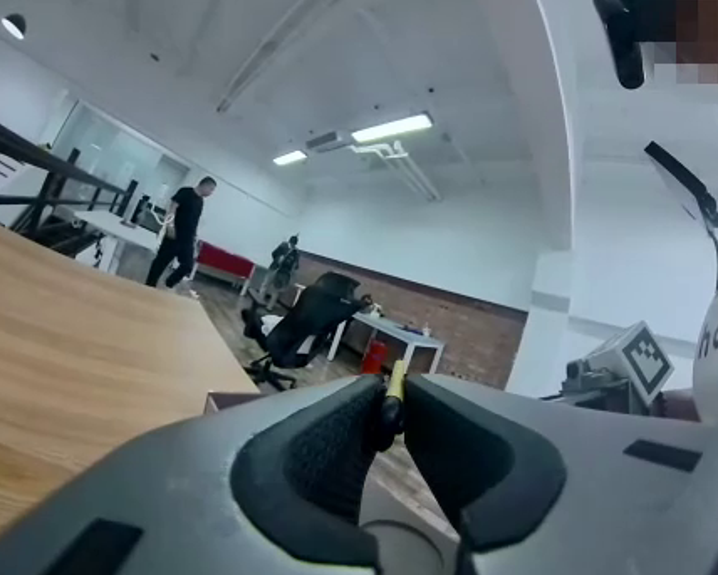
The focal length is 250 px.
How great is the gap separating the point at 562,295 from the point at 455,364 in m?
1.53

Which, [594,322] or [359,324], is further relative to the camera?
[359,324]

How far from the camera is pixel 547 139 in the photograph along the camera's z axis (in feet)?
3.35

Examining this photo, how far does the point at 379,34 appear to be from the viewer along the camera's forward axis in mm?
1517

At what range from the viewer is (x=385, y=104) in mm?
2810

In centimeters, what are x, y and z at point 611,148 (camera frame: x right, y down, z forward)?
(263.4, -138.6, 164.8)

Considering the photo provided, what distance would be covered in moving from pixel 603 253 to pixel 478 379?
2009 mm

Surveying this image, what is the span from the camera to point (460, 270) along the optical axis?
3.19 meters

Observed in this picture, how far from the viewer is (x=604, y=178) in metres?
1.95

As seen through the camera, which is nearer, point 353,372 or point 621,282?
point 621,282

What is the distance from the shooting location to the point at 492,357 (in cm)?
275.3

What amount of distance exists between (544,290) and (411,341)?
149.6cm

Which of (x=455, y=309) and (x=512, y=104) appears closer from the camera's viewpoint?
(x=512, y=104)

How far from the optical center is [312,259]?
5.37 meters

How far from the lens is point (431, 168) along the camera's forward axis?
353.4cm

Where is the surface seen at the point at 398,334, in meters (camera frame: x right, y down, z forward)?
(0.432, 0.529, 2.803)

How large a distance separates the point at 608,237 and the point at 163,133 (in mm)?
7383

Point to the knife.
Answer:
(396, 379)
